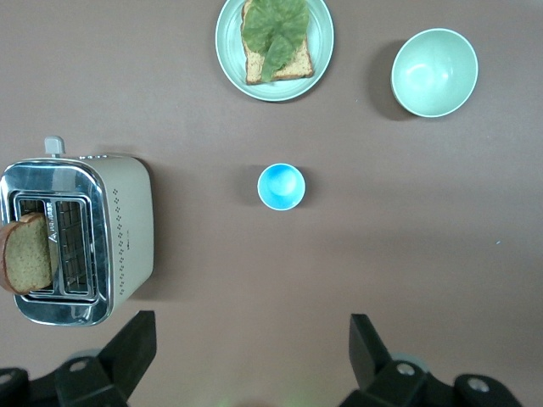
- Give the 3D distance separating the point at <165, 77> and the point at <437, 35>. Use centimeters. Roughly is fine. Return JSON.
- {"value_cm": 46}
- Which is closer to the camera if you compare the point at <6, 127> and the point at <437, 35>? Return JSON.
- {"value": "point at <437, 35>"}
- depth from camera for the point at <100, 306>
Use centimeters. Roughly is fine. Return JSON.
- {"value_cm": 49}
- Please give distance of the point at <127, 173> from the point at <6, 127>. Use centimeters. Roughly is fine. Return JSON.
- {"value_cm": 29}
